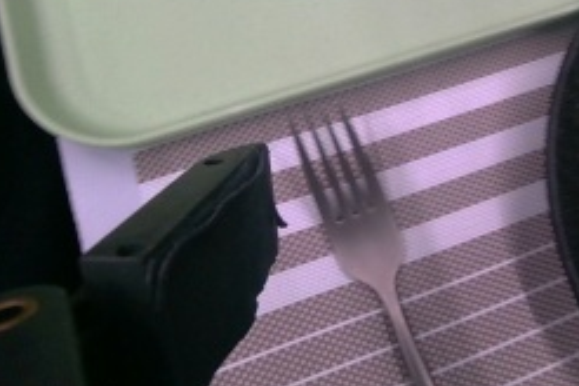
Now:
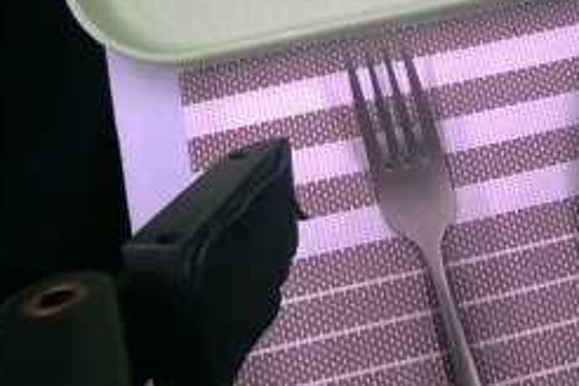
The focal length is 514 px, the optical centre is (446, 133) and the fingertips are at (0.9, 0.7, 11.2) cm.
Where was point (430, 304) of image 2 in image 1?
[390, 340]
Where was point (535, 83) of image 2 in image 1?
[463, 129]
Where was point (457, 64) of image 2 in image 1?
[391, 120]
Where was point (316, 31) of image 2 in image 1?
[262, 103]
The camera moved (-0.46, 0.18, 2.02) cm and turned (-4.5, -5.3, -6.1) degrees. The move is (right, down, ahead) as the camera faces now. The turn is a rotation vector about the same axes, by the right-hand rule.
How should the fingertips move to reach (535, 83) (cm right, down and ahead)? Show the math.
Same point in image 1: (463, 129)
Lens distortion: small
Corrected for the turn = (463, 129) rotated by (4.5, 5.3, 6.1) degrees = (513, 93)
Parallax in x = 513 − 535 = -22 px
Pixels from centre = 513 − 446 = 67 px
Depth = (focal length × move right − pixels from centre × move ahead) ÷ parallax = (514 × (-0.46) − 67 × 2.02) ÷ (-22) = (-236.44 − 135.34) ÷ (-22) = -371.78 ÷ (-22) = 16.9 cm
Right of the camera = (x − centre x) × depth ÷ focal length = (535 − 446) × 16.9 ÷ 514 = 2.9 cm
Down from the camera = (y − centre y) × depth ÷ focal length = (83 − 133) × 16.9 ÷ 514 = -1.6 cm
Offset = (right, down, depth) − fingertips = (2.9, -1.6, 16.9) − (0.9, 0.7, 11.2) = (2.0, -2.3, 5.7) cm
Would closing now pinch that exact spot? no
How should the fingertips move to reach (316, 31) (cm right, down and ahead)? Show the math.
Same point in image 1: (262, 103)
Lens distortion: small
Corrected for the turn = (262, 103) rotated by (4.5, 5.3, 6.1) degrees = (319, 47)
Parallax in y = 47 − 31 = 16 px
Pixels from centre = 47 − 133 = -86 px
Depth = (focal length × move down − pixels from centre × move ahead) ÷ parallax = (514 × 0.18 − (-86) × 2.02) ÷ 16 = (92.52 − (-173.72)) ÷ 16 = 266.24 ÷ 16 = 16.6 cm
Right of the camera = (x − centre x) × depth ÷ focal length = (316 − 446) × 16.6 ÷ 514 = -4.2 cm
Down from the camera = (y − centre y) × depth ÷ focal length = (31 − 133) × 16.6 ÷ 514 = -3.3 cm
Offset = (right, down, depth) − fingertips = (-4.2, -3.3, 16.6) − (0.9, 0.7, 11.2) = (-5.1, -4.0, 5.4) cm
Would closing now pinch that exact spot? no
